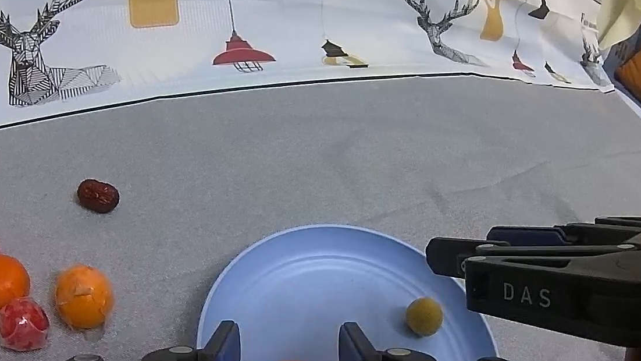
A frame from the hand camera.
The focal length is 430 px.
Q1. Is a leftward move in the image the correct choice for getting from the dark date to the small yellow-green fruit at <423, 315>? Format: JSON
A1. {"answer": "no"}

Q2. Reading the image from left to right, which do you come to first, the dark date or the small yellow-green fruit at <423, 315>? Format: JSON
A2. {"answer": "the dark date"}

